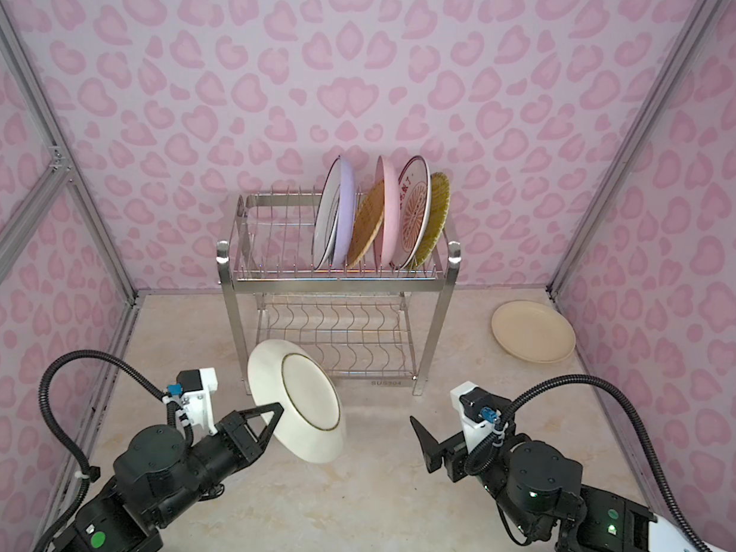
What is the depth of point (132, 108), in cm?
89.4
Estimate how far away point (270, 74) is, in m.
0.856
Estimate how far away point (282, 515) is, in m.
0.857
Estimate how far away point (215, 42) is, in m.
0.809
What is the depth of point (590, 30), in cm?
79.6
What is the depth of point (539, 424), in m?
0.970
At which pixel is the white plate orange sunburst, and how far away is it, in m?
(413, 187), 0.823 m
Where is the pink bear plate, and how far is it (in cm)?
(383, 256), 74.4 cm
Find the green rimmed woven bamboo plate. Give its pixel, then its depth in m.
(436, 229), 0.726 m
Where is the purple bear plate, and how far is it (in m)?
(347, 195), 0.698 m
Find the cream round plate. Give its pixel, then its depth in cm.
(534, 332), 116.5 cm
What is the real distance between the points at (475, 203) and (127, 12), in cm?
80.2
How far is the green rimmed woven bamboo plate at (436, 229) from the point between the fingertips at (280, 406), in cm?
37.9
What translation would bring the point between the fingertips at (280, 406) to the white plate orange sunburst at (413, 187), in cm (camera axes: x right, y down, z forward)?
22.9, -37.1, 19.0
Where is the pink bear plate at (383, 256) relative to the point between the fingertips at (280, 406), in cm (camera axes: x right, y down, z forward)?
16.3, -23.1, 11.1
